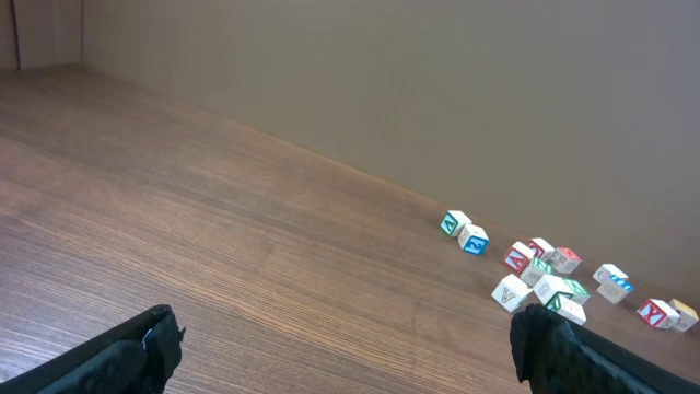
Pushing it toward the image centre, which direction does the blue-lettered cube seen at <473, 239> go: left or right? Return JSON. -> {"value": "left"}
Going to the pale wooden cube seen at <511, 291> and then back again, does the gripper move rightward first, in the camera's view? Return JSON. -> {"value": "yes"}
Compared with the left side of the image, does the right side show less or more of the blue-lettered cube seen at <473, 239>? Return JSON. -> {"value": "more"}
